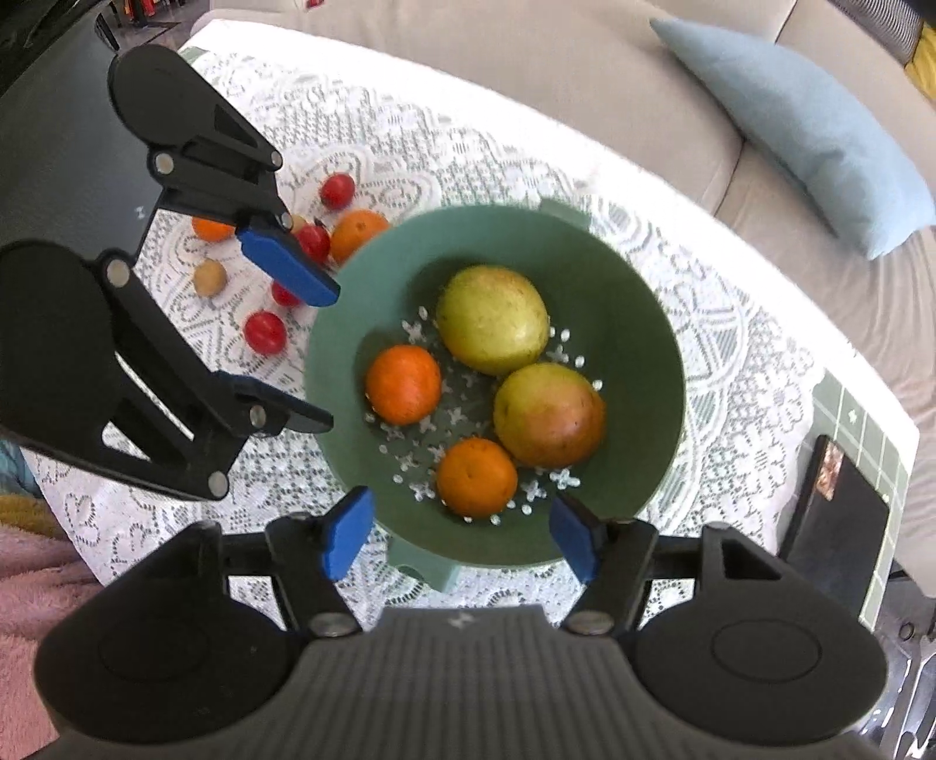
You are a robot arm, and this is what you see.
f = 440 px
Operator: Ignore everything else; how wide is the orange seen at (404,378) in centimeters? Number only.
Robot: 4.4
